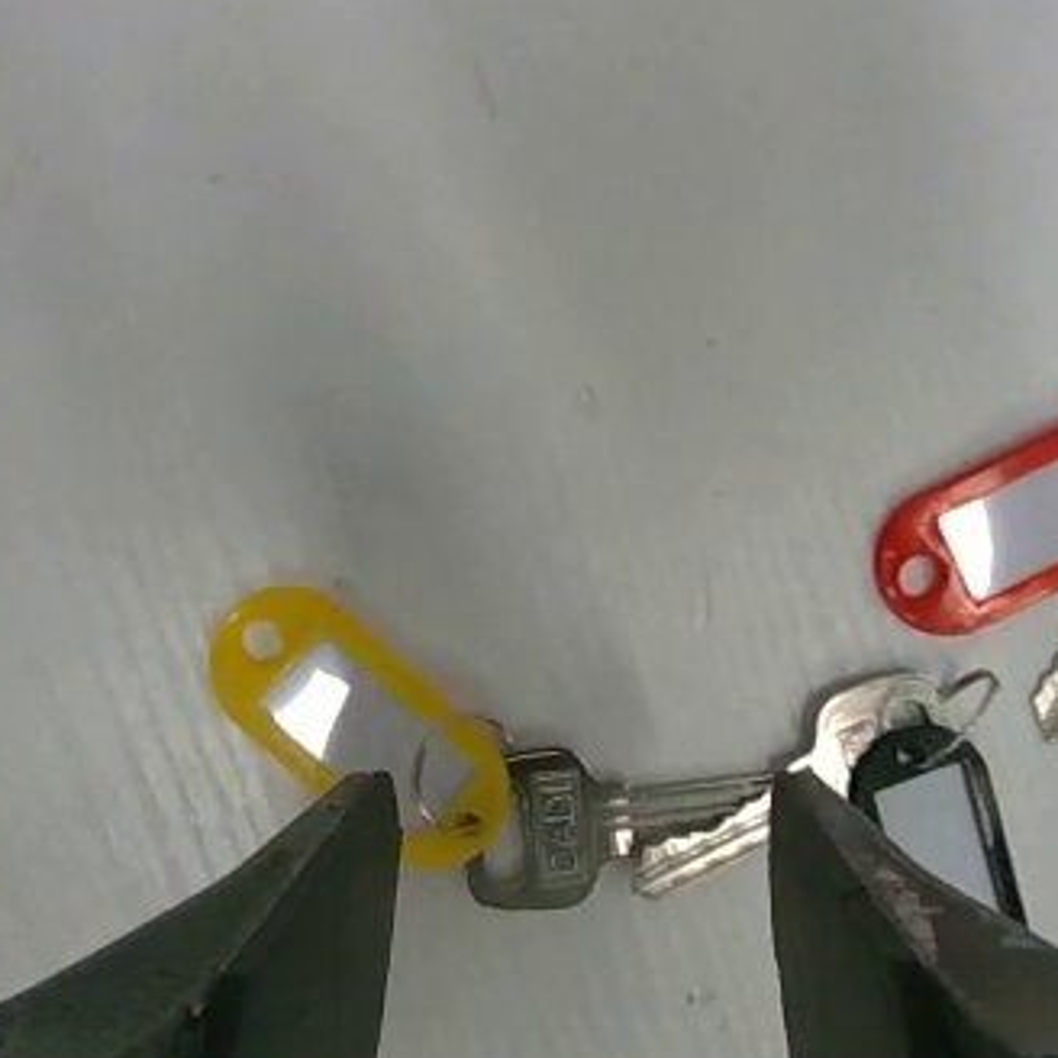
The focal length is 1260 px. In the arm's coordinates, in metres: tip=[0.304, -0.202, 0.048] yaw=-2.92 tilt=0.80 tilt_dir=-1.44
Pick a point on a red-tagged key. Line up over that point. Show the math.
Red-tagged key: at (1049, 514)
Going straight down, the gripper lands at: (556, 750)
Offset right in the image ≈ 0.072 m
Offset up in the image ≈ 0.034 m
Image right, in the arm's axes = (cos(yaw), sin(yaw)) = (cos(-2.92), sin(-2.92)) = (-0.976, -0.220)
Image up, in the arm's axes = (-sin(yaw), cos(yaw)) = (0.220, -0.976)
Move = offset right × image right + offset up × image up = 0.072 × (-0.976, -0.220) + 0.034 × (0.220, -0.976) = (-0.063, -0.049) m
Target = tip + move = (0.304, -0.202) + (-0.063, -0.049) = (0.241, -0.251) m
Distance to move = √((-0.063)² + (-0.049)²) = 0.080 m
Lined up to begin with (within 0.02 m)? 0.080 ≥ 0.02, so no
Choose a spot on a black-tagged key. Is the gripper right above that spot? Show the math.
Black-tagged key: at (937, 820)
Going straight down, the gripper lands at: (556, 750)
Offset right in the image ≈ 0.057 m
Offset up in the image ≈ -0.012 m
Image right, in the arm's axes = (cos(yaw), sin(yaw)) = (cos(-2.92), sin(-2.92)) = (-0.976, -0.220)
Image up, in the arm's axes = (-sin(yaw), cos(yaw)) = (0.220, -0.976)
Move = offset right × image right + offset up × image up = 0.057 × (-0.976, -0.220) + (-0.012) × (0.220, -0.976) = (-0.058, -0.001) m
Target = tip + move = (0.304, -0.202) + (-0.058, -0.001) = (0.246, -0.203) m
Distance to move = √((-0.058)² + (-0.001)²) = 0.058 m
Lined up (within 0.02 m)? 0.058 ≥ 0.02, so no
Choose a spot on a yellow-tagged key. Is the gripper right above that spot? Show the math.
Yellow-tagged key: at (372, 720)
Going straight down, the gripper lands at: (556, 750)
Offset right in the image ≈ -0.026 m
Offset up in the image ≈ 0.005 m
Image right, in the arm's axes = (cos(yaw), sin(yaw)) = (cos(-2.92), sin(-2.92)) = (-0.976, -0.220)
Image up, in the arm's axes = (-sin(yaw), cos(yaw)) = (0.220, -0.976)
Move = offset right × image right + offset up × image up = -0.026 × (-0.976, -0.220) + 0.005 × (0.220, -0.976) = (0.026, 0.001) m
Target = tip + move = (0.304, -0.202) + (0.026, 0.001) = (0.330, -0.201) m
Distance to move = √(0.026² + 0.001²) = 0.026 m
Lined up (within 0.02 m)? 0.026 ≥ 0.02, so no
